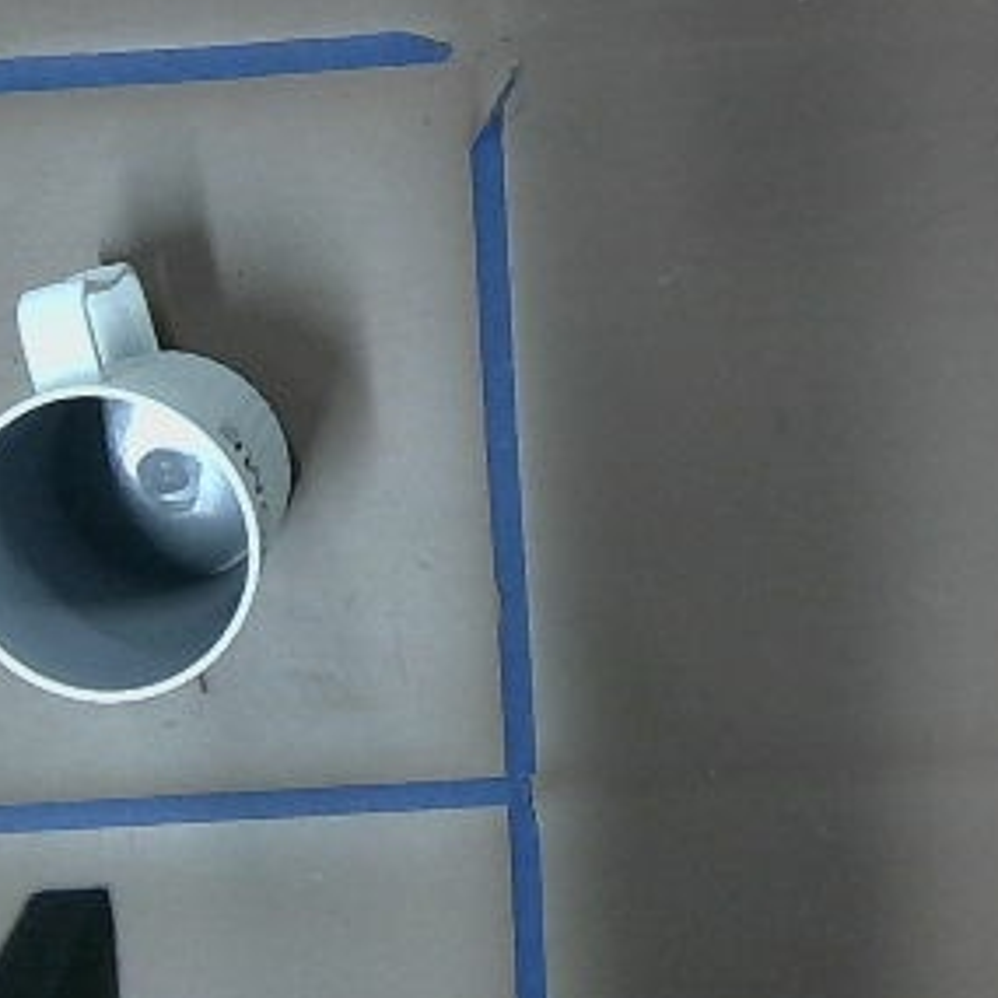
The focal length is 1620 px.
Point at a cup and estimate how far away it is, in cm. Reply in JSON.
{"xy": [120, 502], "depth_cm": 51.2}
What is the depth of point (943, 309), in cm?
49.5
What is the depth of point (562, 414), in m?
0.504
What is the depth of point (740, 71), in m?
0.483
